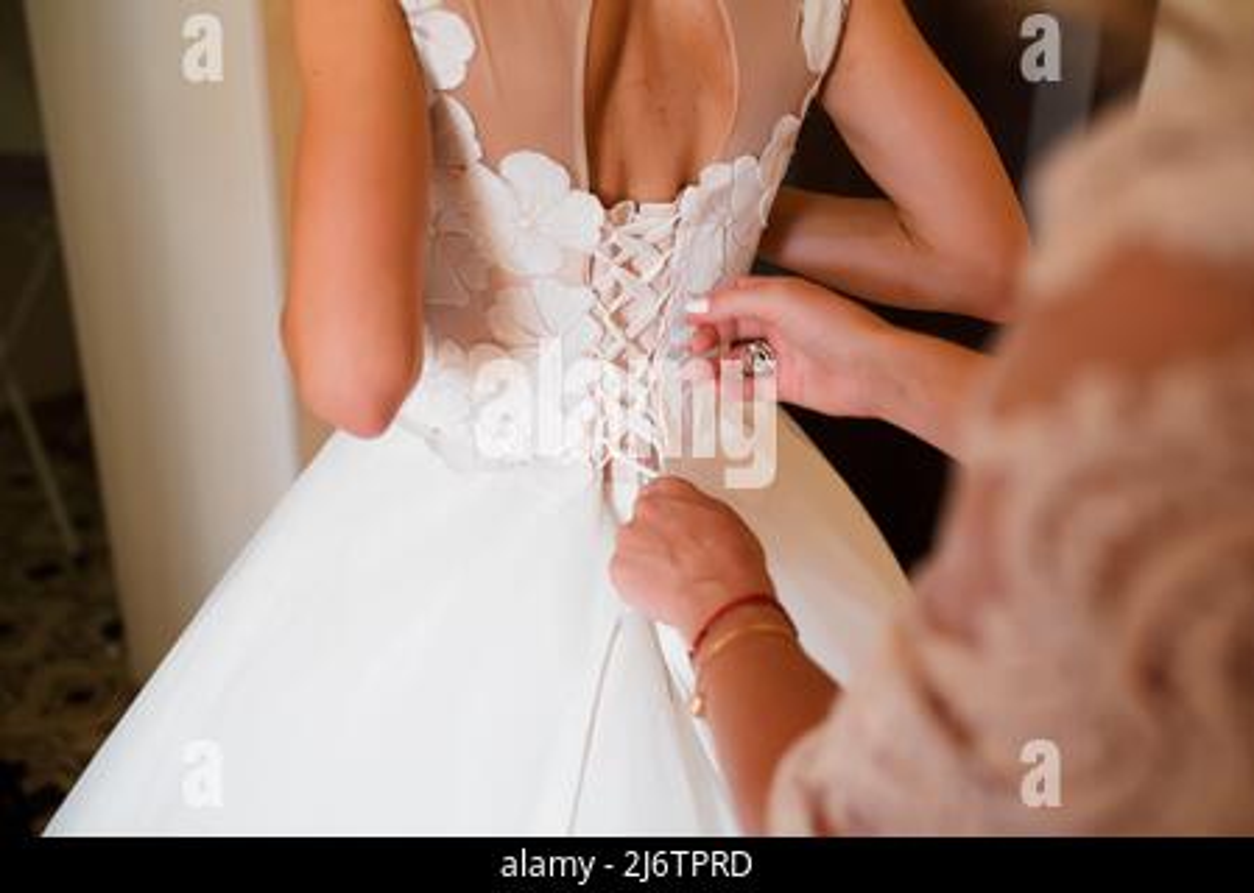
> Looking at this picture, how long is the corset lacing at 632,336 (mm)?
About 161 mm
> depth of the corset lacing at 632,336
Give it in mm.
About 1162 mm
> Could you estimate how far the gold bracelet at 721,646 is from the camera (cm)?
About 92.1 cm
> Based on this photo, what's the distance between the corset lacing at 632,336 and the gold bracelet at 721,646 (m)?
About 0.295 m
